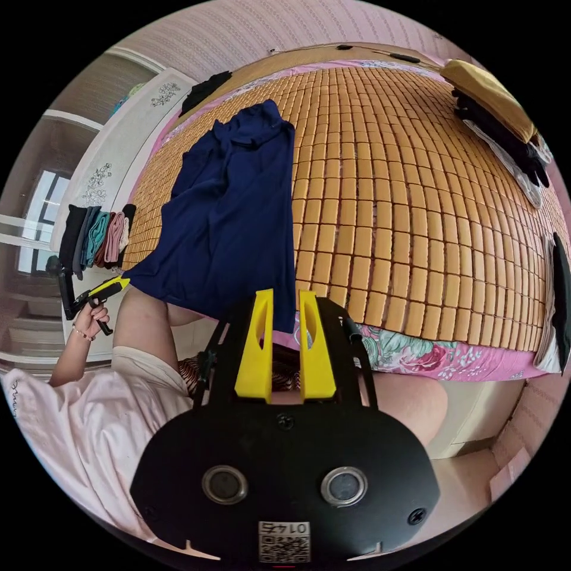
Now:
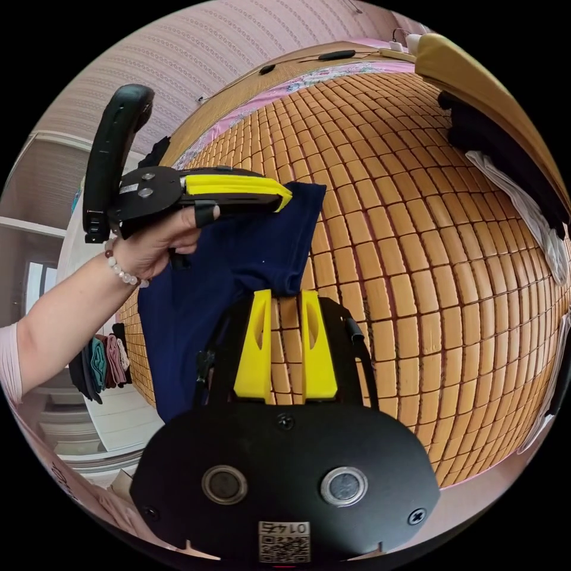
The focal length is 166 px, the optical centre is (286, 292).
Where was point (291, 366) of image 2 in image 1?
[345, 160]
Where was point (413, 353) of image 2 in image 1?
[427, 166]
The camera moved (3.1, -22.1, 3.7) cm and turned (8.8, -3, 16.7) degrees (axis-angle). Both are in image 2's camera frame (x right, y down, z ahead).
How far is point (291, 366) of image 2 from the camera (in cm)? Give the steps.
Match in image 1: (345, 160)
Lens distortion: too large to triangulate
Depth by eye ≈ 14.6 cm
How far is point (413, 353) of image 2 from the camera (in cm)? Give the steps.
Match in image 1: (427, 166)
Lens distortion: too large to triangulate
Depth by eye ≈ 10.0 cm
